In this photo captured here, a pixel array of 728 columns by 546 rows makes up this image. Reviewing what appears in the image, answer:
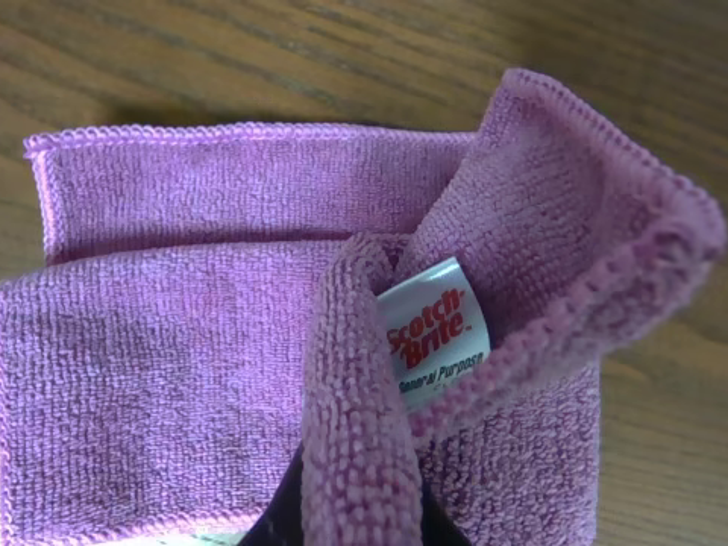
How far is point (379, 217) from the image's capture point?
153 mm

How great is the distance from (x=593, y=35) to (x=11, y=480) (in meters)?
0.215

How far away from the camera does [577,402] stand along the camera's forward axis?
0.126m

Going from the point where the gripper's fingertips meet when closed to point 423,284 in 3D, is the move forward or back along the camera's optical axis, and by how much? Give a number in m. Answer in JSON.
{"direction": "forward", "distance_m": 0.019}

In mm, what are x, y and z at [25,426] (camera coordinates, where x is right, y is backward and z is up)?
(-84, -117, -38)

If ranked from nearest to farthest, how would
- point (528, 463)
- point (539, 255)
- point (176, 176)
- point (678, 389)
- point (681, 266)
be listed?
1. point (681, 266)
2. point (539, 255)
3. point (528, 463)
4. point (176, 176)
5. point (678, 389)

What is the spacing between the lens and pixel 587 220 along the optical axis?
88 mm

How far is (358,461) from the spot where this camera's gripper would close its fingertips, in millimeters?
29

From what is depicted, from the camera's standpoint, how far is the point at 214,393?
5.14 inches

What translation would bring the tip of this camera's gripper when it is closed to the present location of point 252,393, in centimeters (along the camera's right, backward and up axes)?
(-2.6, -3.7, 0.2)

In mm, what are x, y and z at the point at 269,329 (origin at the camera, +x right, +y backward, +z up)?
(-26, -134, -16)

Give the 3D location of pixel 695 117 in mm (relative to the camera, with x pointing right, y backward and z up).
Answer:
(113, -171, 53)

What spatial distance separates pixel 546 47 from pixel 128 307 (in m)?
0.154

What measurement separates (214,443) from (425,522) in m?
0.086

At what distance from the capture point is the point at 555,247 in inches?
3.71

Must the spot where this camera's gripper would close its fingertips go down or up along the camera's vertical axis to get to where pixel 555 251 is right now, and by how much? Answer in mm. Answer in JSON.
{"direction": "up", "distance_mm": 39}

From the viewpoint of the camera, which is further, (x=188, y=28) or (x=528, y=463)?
(x=188, y=28)

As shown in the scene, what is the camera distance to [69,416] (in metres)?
0.121

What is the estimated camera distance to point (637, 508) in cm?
17.2

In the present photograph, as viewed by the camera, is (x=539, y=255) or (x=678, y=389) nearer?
(x=539, y=255)

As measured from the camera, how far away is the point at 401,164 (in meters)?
0.155

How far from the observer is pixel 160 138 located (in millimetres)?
139

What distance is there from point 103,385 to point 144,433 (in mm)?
16

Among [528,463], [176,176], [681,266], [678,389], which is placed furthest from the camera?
[678,389]

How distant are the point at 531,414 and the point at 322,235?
77 millimetres

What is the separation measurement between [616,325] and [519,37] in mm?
122

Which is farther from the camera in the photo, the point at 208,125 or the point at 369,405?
the point at 208,125
